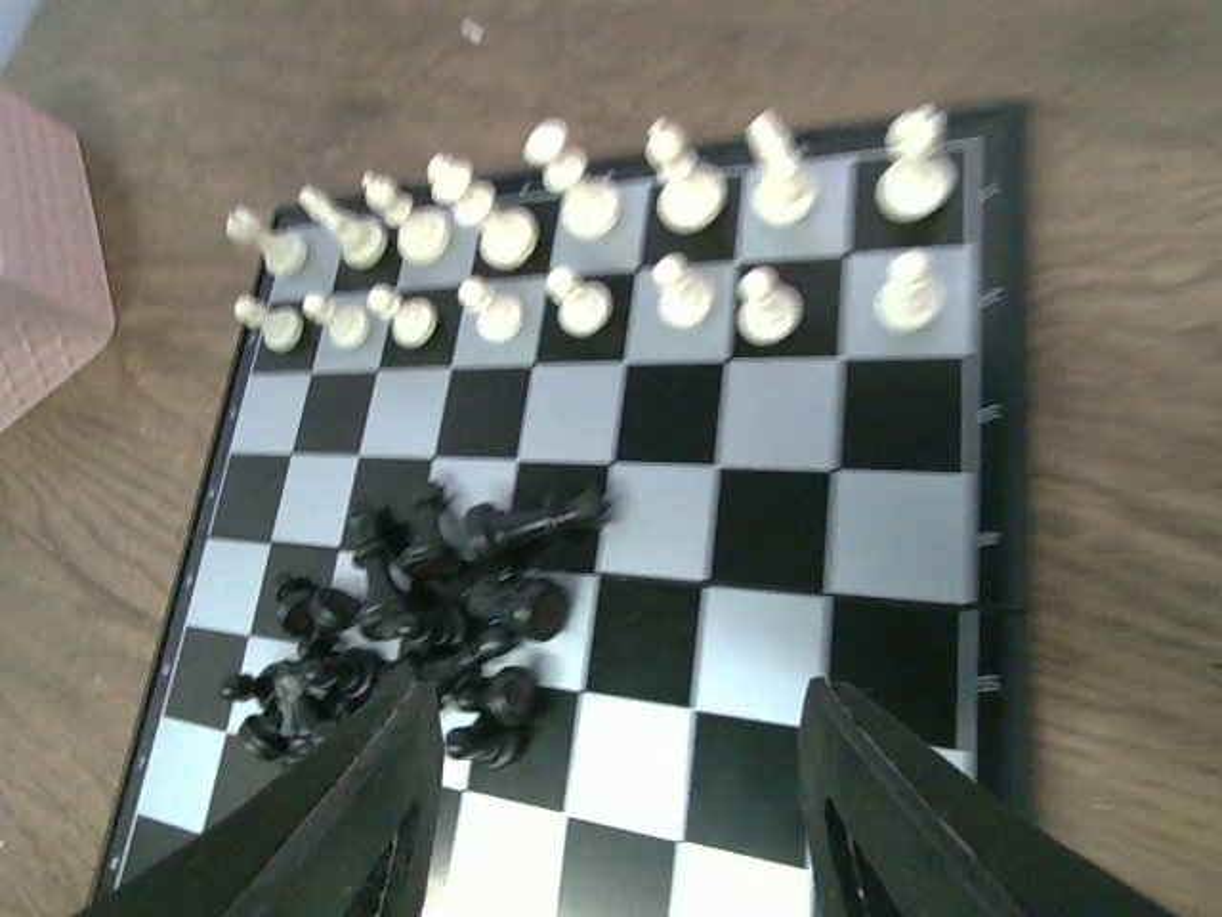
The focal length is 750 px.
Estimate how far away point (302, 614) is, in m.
0.232
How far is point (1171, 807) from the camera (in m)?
0.163
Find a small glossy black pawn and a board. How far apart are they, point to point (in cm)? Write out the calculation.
Small glossy black pawn: pixel (485, 744), depth: about 20.5 cm
Board: pixel (816, 491), depth: about 19.5 cm
Offset in the image plane: about 11.3 cm
Depth offset = 20.5 - 19.5 = 1.0 cm
Total distance = sqrt(offset in the image plane^2 + depth offset^2) = sqrt(11.3^2 + 1.0^2) = 11.3 cm
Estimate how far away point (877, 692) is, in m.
0.176
